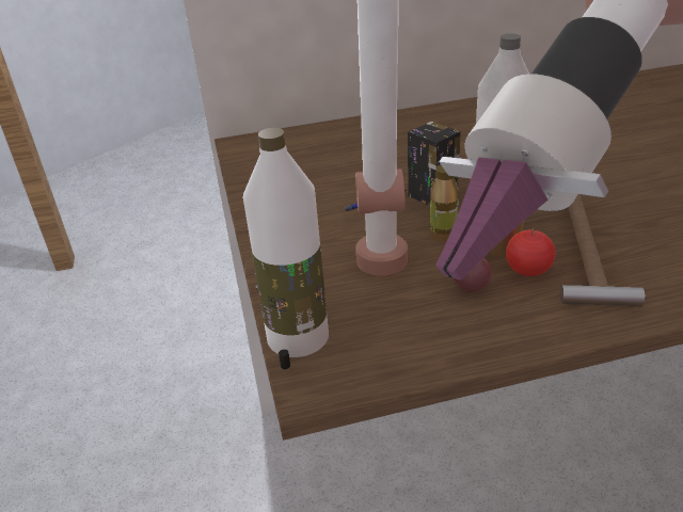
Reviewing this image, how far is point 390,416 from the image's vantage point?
2001mm

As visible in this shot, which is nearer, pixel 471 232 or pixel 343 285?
pixel 471 232

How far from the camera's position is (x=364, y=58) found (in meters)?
0.815

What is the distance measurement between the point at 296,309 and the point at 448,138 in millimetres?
465

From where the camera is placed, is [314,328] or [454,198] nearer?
[314,328]

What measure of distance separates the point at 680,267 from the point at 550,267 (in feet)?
0.673

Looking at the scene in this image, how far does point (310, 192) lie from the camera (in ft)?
2.600

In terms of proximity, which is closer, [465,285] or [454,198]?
[465,285]

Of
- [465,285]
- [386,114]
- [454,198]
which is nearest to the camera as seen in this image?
[386,114]

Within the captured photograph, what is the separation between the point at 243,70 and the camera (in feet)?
4.737

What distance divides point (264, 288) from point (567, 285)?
17.25 inches

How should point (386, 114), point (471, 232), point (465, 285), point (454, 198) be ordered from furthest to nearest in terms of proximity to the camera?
point (454, 198) → point (465, 285) → point (386, 114) → point (471, 232)

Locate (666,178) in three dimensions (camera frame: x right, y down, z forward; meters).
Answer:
(0.607, -0.145, 1.238)

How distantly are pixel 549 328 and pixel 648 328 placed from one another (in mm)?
133

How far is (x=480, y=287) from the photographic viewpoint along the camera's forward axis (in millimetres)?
972

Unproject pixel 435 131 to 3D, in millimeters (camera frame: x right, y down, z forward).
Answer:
(166, -218, 1163)

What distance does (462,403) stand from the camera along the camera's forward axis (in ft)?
6.644

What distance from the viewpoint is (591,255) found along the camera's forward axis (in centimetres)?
101.1

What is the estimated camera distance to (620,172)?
126.9 cm

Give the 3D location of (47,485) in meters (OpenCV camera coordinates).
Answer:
(-0.830, 0.650, 1.871)

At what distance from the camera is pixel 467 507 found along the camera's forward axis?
1.734 meters

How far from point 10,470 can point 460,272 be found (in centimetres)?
192.8

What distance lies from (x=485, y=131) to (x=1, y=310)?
2.562 m
